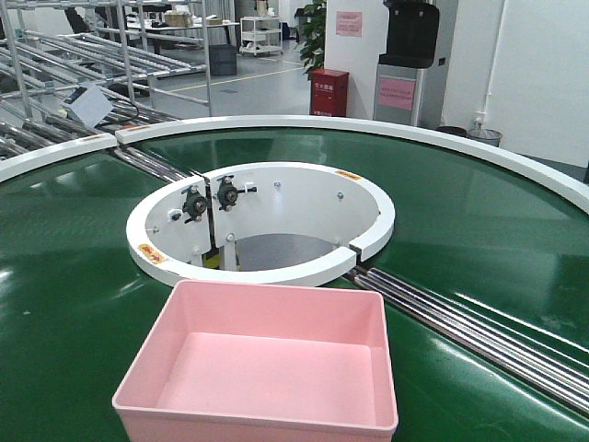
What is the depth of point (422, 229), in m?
1.084
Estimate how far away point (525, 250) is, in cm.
99.4
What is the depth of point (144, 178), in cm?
138.4
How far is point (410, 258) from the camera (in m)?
0.973
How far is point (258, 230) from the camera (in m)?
1.428
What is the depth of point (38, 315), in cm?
80.7
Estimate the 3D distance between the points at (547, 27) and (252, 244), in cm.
244.3
